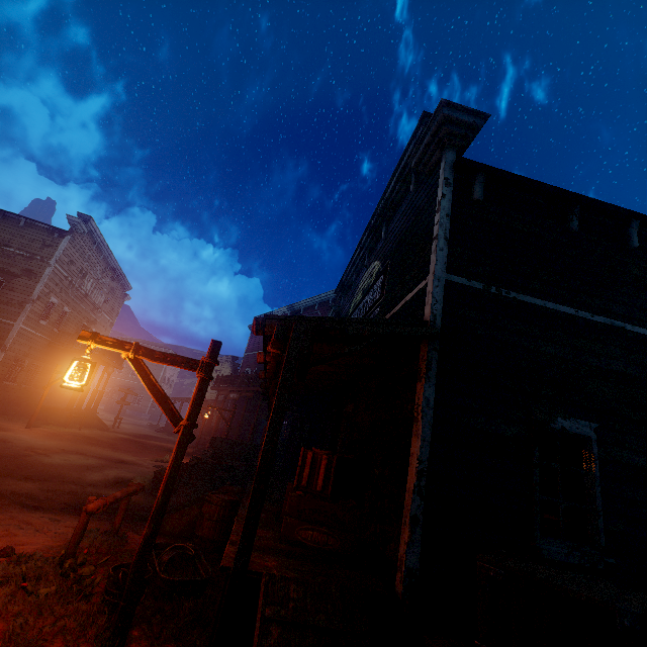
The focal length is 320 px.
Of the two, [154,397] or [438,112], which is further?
[438,112]

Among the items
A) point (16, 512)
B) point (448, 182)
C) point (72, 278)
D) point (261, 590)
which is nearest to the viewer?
point (261, 590)

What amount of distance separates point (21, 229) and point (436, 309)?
24927 mm

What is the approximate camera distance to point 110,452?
14914 millimetres

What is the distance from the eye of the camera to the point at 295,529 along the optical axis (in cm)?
448

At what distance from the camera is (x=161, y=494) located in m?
3.81

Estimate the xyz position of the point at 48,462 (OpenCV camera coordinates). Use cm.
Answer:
(-893, 451, 1048)

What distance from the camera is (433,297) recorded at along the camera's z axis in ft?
15.4

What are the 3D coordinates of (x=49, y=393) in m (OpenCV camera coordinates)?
(-20.23, 5.18, 23.84)

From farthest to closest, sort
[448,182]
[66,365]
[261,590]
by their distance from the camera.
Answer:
[66,365], [448,182], [261,590]

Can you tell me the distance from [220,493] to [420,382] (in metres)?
4.94

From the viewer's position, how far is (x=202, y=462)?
1314 centimetres

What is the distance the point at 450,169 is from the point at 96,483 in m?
11.9

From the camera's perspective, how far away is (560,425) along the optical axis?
14.4 feet

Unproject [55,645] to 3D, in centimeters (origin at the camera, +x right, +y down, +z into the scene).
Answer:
(-267, 320, 321)

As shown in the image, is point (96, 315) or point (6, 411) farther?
point (96, 315)

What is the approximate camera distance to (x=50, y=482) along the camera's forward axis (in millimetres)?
8430

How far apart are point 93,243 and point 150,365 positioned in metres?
32.0

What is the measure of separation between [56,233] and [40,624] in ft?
74.5

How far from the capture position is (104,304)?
28391 millimetres

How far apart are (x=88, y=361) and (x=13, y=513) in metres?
4.79

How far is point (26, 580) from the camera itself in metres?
3.91

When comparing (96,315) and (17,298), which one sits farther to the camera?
(96,315)
